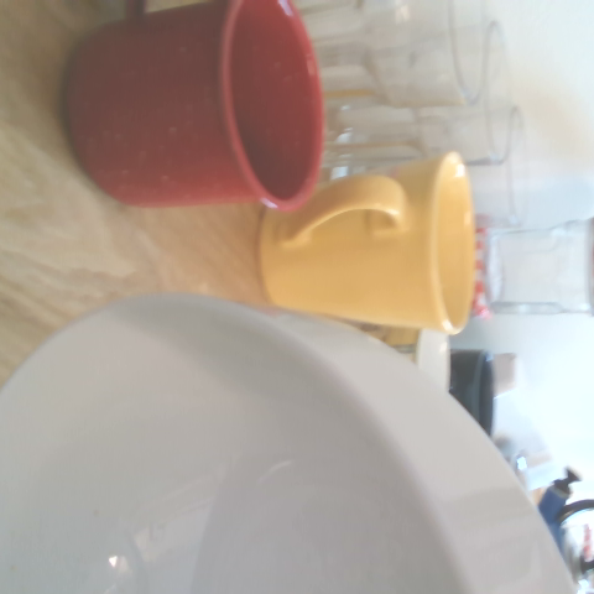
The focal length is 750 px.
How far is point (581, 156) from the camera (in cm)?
58.6
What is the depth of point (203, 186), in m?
0.29
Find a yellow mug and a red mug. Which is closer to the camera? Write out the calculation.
Yellow mug: pixel (373, 249), depth: about 40.4 cm
Red mug: pixel (197, 104), depth: about 27.1 cm
Depths: 27.1 < 40.4
Closer: red mug
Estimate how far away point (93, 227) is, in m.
0.33
